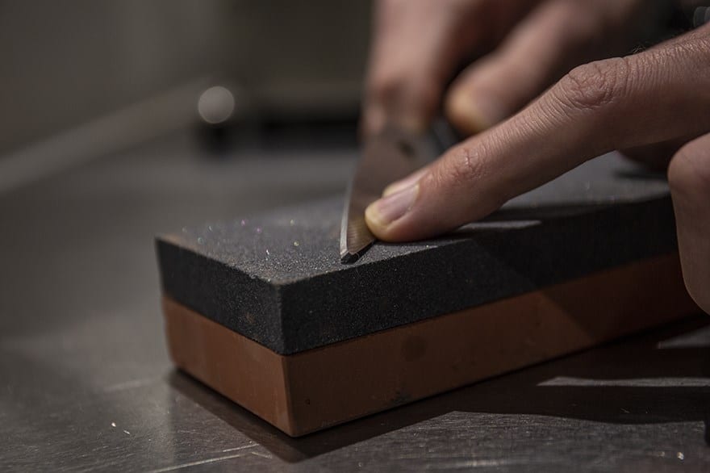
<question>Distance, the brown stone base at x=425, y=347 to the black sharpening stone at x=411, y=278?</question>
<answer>1.7 cm</answer>
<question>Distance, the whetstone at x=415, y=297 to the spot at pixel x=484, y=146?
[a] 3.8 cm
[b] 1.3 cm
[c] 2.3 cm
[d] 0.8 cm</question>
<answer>[a] 3.8 cm</answer>
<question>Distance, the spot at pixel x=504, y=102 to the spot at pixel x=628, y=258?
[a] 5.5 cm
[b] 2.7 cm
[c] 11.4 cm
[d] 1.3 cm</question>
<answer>[c] 11.4 cm</answer>
